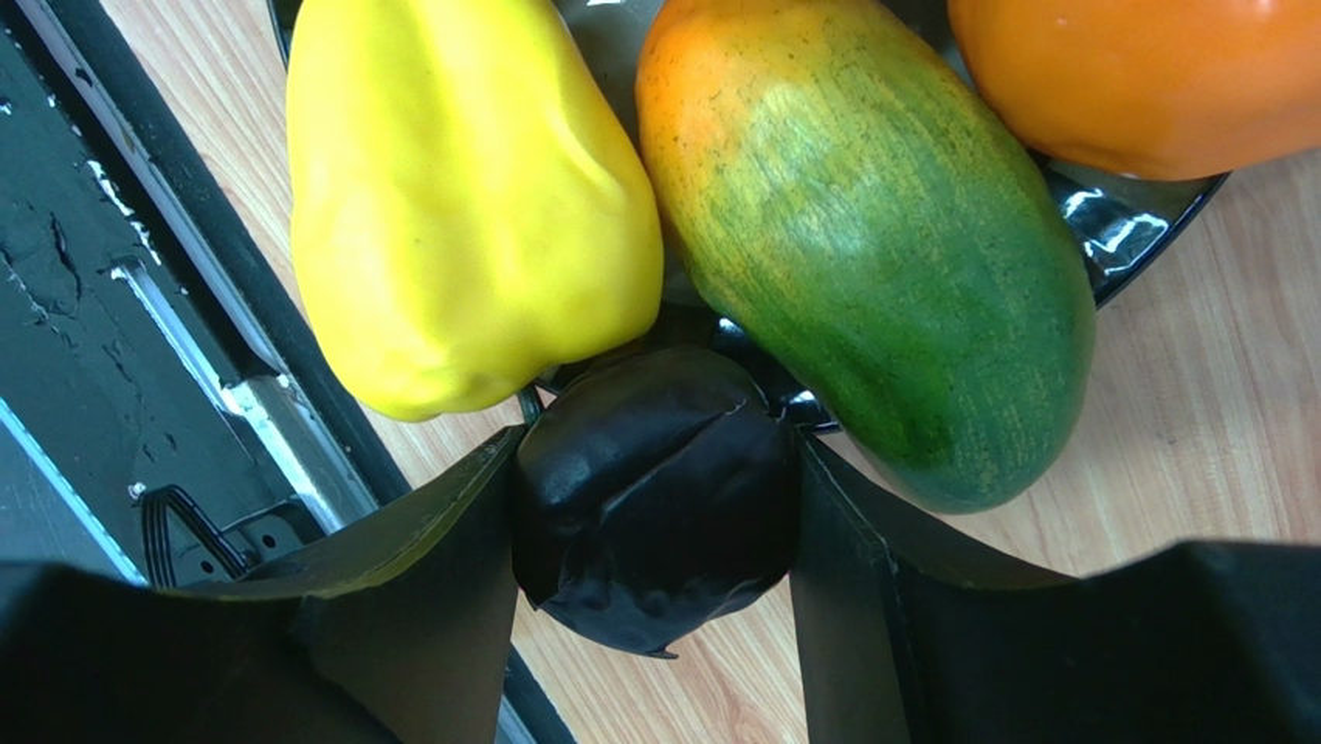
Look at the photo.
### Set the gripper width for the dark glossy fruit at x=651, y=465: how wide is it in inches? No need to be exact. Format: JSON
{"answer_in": 2}

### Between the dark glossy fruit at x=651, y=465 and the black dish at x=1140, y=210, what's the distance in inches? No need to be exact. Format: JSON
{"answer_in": 4}

